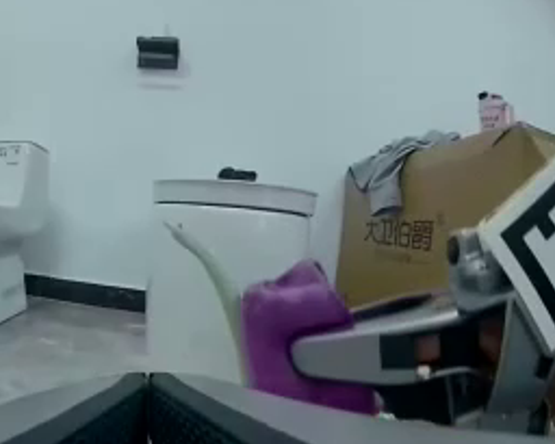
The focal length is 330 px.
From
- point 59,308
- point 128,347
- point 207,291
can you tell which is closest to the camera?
point 207,291

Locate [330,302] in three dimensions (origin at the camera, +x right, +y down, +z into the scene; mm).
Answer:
(35, 50, 216)

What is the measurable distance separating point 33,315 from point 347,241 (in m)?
1.202

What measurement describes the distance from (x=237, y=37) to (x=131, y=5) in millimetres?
492

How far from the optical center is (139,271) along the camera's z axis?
1207 mm

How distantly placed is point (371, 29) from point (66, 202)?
5.126 feet

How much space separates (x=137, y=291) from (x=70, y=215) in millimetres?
422

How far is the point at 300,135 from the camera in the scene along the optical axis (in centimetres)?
136.4

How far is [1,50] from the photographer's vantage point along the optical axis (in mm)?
1006

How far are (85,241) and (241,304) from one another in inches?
45.82

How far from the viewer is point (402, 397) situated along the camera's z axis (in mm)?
202

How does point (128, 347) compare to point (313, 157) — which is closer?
point (128, 347)

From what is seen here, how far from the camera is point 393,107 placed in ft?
4.841

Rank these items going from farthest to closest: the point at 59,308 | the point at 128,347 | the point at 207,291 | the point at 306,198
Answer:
the point at 59,308 → the point at 128,347 → the point at 306,198 → the point at 207,291

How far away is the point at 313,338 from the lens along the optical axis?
0.671 feet

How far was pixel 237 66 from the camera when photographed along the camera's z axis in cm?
129.3

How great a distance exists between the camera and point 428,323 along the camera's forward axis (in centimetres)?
17.4

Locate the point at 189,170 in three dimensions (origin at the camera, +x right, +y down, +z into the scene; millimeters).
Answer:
(-335, -207, 1251)

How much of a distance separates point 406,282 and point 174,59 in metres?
1.141

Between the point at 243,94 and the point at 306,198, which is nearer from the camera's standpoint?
the point at 306,198

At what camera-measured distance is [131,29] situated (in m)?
1.171

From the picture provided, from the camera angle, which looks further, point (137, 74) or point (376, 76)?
point (376, 76)

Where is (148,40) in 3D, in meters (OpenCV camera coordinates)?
(-0.460, -0.733, 1.121)
